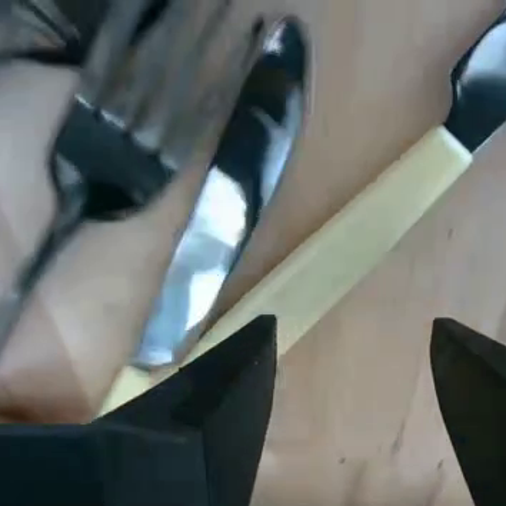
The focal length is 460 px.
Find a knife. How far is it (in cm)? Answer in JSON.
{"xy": [266, 122], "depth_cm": 9.8}
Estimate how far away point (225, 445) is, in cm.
6.6
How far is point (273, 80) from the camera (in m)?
0.09
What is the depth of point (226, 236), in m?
0.12
